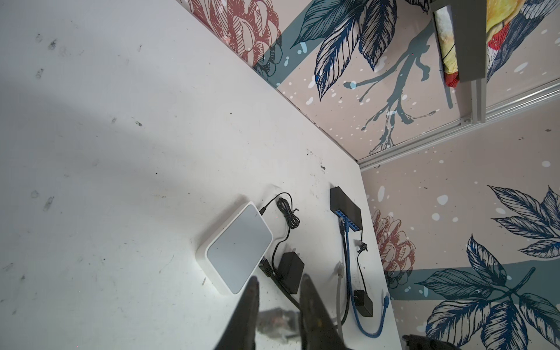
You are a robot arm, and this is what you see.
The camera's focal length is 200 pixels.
1. What's the 3D distance the black power adapter at (x=291, y=273) to the spot at pixel (x=264, y=221)? Give it in millimetres.
87 millimetres.
2. What's the straight distance from the spot at pixel (x=507, y=299) over to the spot at pixel (x=439, y=144)? Give it in millimetres.
472 millimetres.
3. Quick one: the spot at pixel (x=264, y=221) nearer the lens than the spot at pixel (x=86, y=307)?
No.
4. how far away is the black power adapter at (x=291, y=273) from the camera in this shot
Give it in millimetres.
311 millimetres.
5. Who's farther from the camera here, the spot at pixel (x=84, y=32) or the spot at pixel (x=305, y=31)?
The spot at pixel (x=305, y=31).
6. Guess how far the spot at pixel (x=204, y=169) is from the lens. Give it in millimetres.
285 millimetres.
7. Pick the farther one: the spot at pixel (x=439, y=144) or the spot at pixel (x=507, y=299).
The spot at pixel (x=439, y=144).
8. If I drew a straight line from the spot at pixel (x=204, y=169) to the spot at pixel (x=84, y=32), how long would it be? Give it in millimetres.
196 millimetres.
